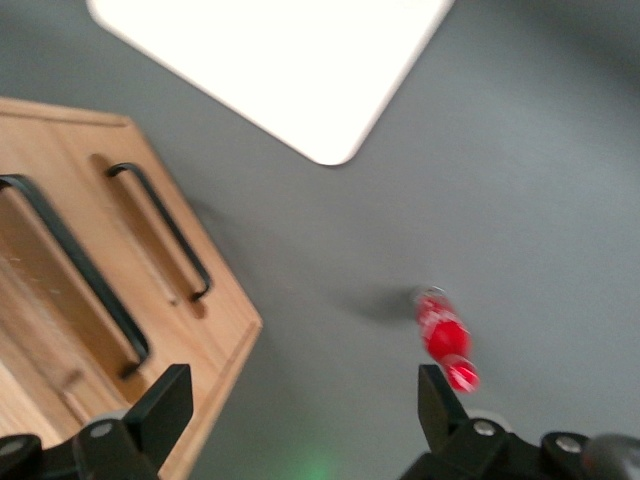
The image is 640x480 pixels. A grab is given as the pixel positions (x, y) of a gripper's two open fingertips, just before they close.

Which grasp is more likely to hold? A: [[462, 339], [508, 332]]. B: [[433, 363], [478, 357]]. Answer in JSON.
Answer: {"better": "B", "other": "misses"}

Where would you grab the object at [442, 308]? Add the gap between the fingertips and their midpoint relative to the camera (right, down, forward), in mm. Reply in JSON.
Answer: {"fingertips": [[437, 373], [473, 345]], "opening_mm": 48, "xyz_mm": [137, 125, 403]}

